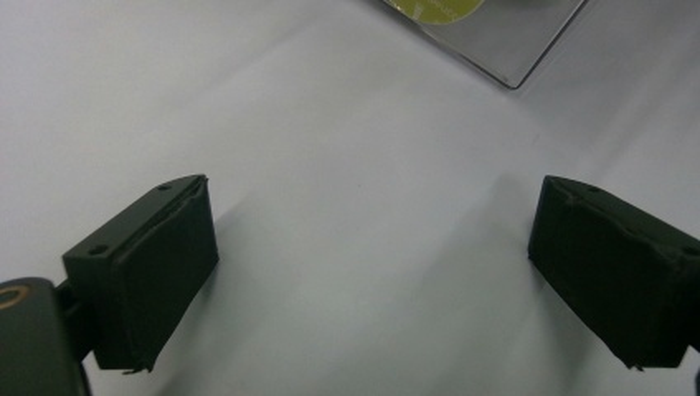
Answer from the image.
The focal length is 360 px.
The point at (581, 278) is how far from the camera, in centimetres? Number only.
6.1

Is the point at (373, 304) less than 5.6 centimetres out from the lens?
nope

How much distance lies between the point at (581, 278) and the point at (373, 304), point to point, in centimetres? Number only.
5.0

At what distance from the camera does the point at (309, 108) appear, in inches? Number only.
4.8

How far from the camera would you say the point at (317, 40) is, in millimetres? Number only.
136

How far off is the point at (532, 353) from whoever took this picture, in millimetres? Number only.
91

